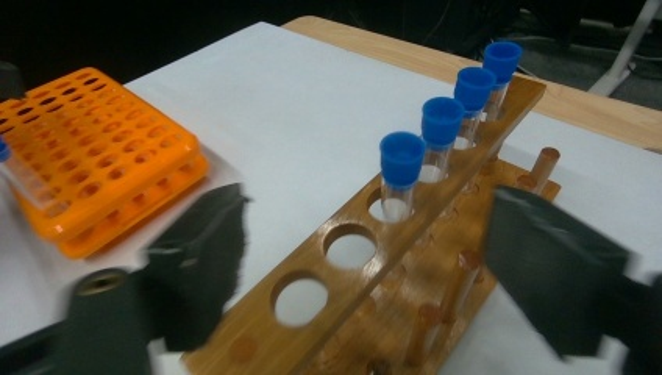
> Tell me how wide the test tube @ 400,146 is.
Close to 0.013 meters.
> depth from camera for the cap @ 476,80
Maybe 0.153 meters.
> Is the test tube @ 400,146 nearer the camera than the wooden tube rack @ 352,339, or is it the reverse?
The test tube is nearer.
